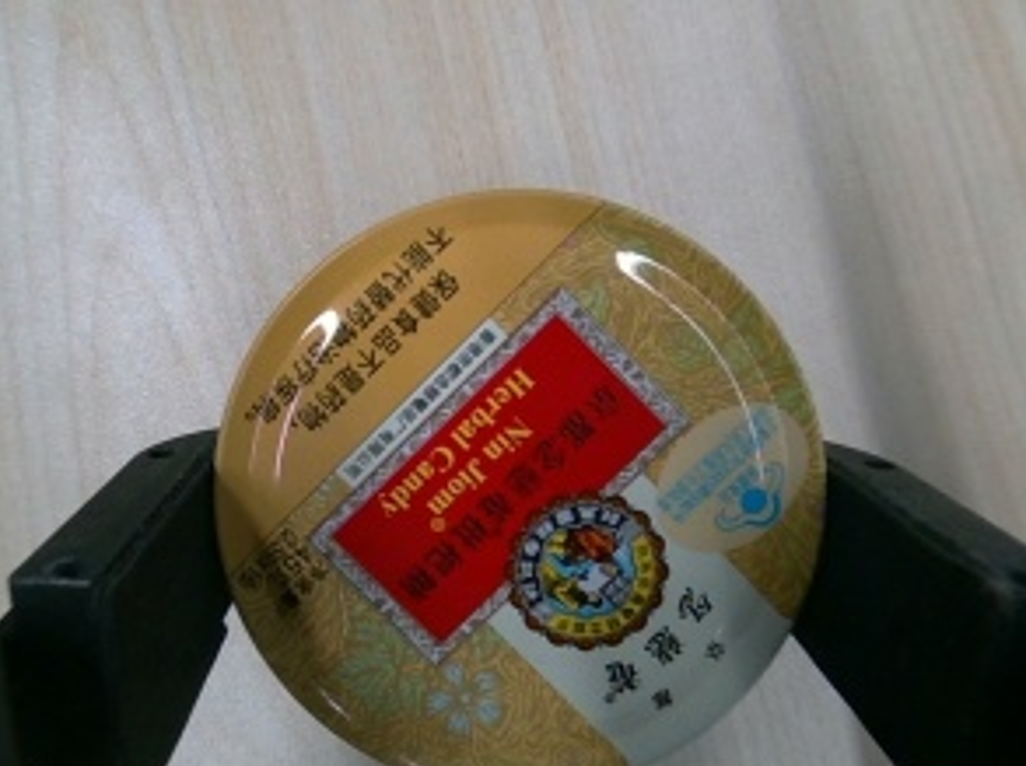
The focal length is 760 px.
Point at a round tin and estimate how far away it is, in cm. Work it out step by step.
Position in the image: (520, 491)
Endpoints: (218, 491), (821, 491)
Size in the image = 821 - 218 = 603 px
True size ≈ 6.7 cm
Distance = focal length · true size / size in the image = 760 · 6.7 / 603 = 8.4 cm
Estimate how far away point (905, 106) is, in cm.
12.8
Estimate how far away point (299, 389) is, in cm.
8.2
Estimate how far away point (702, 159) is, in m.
0.128
